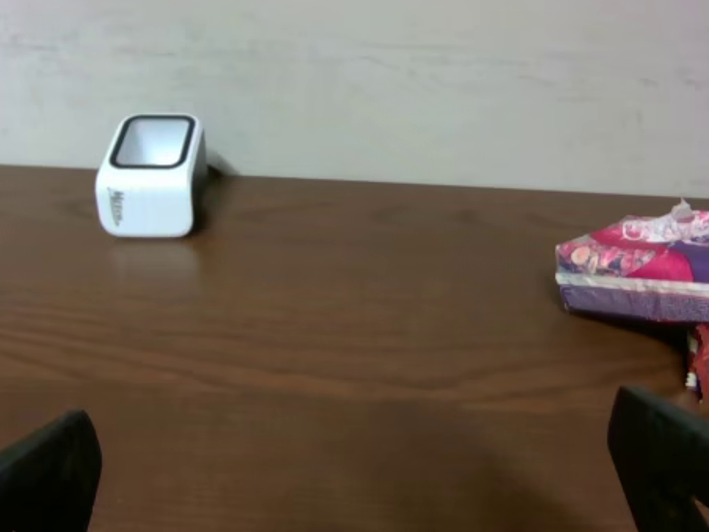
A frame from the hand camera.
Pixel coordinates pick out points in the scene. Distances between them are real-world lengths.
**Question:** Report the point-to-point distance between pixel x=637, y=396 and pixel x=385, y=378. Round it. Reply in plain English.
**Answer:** In the real scene, pixel x=637, y=396 and pixel x=385, y=378 are separated by 25 cm, point to point.

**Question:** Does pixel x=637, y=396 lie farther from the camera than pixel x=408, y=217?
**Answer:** No.

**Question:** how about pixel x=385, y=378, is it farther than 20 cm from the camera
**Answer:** Yes.

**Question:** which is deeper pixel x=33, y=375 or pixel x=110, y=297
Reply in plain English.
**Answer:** Of pixel x=33, y=375 and pixel x=110, y=297, the one sitting further away is pixel x=110, y=297.

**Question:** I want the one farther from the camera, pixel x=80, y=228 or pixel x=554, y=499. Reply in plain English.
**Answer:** Of pixel x=80, y=228 and pixel x=554, y=499, the more remote from the camera is pixel x=80, y=228.

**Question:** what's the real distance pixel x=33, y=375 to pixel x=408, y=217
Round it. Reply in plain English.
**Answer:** distance from pixel x=33, y=375 to pixel x=408, y=217 is roughly 35 cm

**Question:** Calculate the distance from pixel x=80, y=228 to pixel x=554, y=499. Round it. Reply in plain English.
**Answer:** Taking depth into account, pixel x=80, y=228 and pixel x=554, y=499 are 46 cm apart.

